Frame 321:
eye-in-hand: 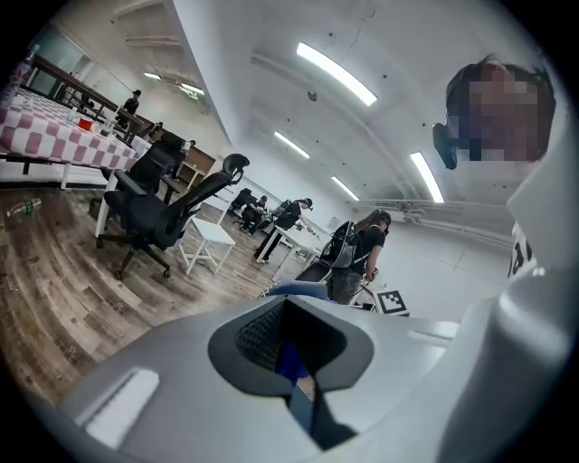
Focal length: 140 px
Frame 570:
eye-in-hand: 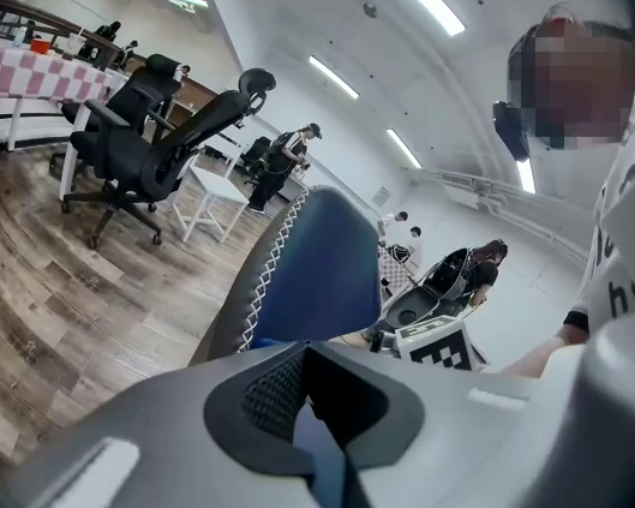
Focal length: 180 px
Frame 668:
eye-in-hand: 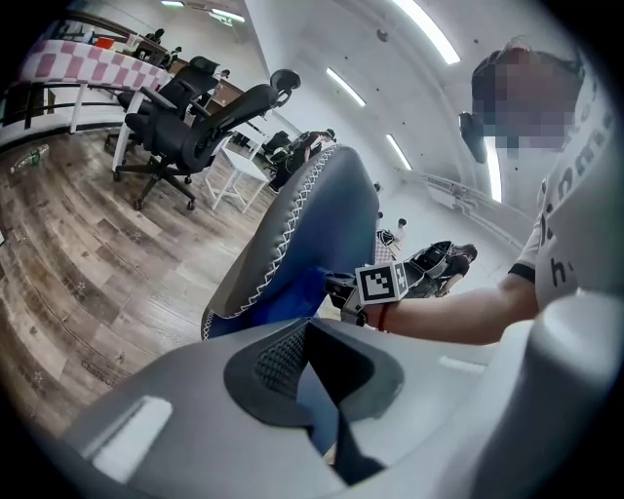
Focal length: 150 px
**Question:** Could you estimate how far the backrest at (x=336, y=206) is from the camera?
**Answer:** around 0.22 m

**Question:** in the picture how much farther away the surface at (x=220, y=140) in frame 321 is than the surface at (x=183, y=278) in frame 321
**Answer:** around 3.23 m

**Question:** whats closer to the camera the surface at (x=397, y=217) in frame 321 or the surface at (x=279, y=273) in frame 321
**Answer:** the surface at (x=279, y=273) in frame 321

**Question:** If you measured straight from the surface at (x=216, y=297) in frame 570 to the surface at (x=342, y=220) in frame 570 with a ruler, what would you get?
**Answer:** around 1.02 m

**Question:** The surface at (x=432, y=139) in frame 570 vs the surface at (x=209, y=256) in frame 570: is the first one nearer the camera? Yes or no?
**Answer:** no

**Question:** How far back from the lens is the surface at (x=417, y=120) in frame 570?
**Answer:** around 3.22 m

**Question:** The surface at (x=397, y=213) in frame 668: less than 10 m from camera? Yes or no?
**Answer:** yes

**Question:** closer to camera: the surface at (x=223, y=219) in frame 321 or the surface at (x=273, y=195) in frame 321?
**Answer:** the surface at (x=223, y=219) in frame 321

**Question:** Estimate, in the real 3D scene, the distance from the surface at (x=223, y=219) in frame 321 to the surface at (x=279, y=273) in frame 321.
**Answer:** around 2.48 m

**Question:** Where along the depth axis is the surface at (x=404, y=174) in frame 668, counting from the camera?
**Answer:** around 4.62 m

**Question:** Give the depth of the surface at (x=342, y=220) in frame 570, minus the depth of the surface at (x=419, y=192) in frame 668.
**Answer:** -3.92 m

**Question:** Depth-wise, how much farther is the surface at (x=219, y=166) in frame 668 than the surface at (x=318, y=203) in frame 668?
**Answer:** around 1.64 m

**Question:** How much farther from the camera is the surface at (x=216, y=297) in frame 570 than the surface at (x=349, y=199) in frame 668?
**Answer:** 0.74 m

